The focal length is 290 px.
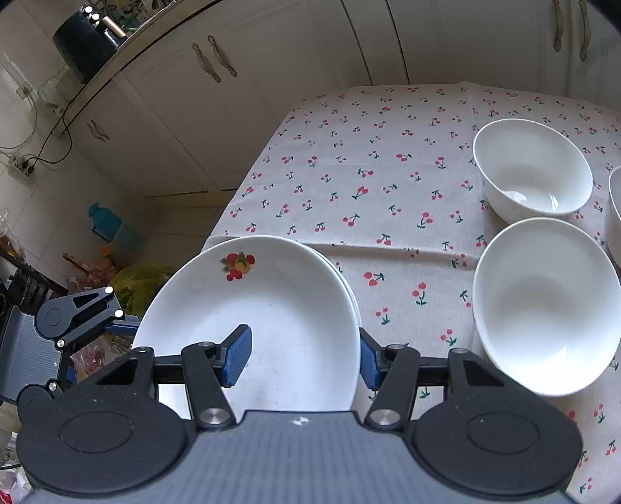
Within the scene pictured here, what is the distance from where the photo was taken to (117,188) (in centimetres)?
142.7

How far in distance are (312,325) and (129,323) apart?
161 mm

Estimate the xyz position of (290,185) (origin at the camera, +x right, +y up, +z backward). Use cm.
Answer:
(-1.2, 9.7, -33.6)

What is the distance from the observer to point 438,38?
0.39 metres

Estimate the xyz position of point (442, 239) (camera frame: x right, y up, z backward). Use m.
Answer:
(0.120, 0.023, -0.225)

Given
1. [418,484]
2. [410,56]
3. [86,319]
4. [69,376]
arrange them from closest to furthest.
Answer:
[418,484] → [69,376] → [86,319] → [410,56]

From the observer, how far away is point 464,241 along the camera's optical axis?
0.702 ft

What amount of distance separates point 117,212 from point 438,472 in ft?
5.94

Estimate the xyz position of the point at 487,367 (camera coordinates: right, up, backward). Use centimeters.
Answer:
(5.8, -3.2, -7.3)

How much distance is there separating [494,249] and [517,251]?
25mm

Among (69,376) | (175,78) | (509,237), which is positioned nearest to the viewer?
(509,237)

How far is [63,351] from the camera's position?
173 millimetres

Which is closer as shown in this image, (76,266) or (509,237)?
(509,237)

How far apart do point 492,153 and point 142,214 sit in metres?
1.68

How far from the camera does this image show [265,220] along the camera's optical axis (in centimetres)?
32.4

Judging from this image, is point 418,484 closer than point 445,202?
Yes

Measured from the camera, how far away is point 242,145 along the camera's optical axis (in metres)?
0.91

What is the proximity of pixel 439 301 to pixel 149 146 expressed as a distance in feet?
4.10

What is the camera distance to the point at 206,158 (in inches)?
40.53

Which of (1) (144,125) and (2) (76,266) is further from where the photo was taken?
(2) (76,266)

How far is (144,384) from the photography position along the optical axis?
2.66 inches

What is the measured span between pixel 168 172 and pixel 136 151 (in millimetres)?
196

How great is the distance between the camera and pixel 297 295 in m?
0.17
